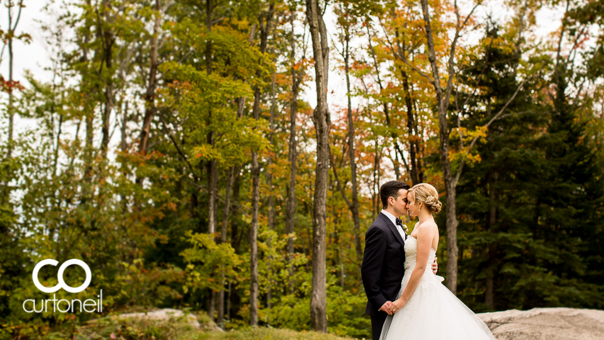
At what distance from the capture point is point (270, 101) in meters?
19.3

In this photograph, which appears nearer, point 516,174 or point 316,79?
point 316,79

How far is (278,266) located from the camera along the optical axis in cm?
1316

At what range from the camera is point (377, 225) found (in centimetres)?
334

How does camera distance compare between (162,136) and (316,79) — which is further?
(162,136)

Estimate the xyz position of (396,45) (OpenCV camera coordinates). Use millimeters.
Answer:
(4147, -5441, 16734)

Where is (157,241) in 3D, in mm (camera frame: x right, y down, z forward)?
(-6819, 3372, 18047)

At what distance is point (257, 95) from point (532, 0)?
53.4 ft

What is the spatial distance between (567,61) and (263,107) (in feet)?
51.7

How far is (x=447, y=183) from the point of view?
10852 millimetres

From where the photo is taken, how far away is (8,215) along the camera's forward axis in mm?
8219

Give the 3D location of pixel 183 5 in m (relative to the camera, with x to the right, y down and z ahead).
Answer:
(-5.32, -7.36, 17.16)

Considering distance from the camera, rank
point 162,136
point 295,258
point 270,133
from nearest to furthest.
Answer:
1. point 295,258
2. point 270,133
3. point 162,136

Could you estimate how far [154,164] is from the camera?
1805 centimetres

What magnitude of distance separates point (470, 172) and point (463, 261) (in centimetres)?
320

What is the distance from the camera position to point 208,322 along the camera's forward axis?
11.3 metres

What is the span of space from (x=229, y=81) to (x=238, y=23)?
2.73 m

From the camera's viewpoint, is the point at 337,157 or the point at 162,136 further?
the point at 337,157

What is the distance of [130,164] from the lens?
13016mm

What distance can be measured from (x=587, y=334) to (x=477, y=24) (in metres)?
10.6

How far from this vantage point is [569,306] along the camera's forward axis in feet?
39.2

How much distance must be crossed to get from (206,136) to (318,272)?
21.5ft

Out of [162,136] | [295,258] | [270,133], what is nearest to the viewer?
[295,258]
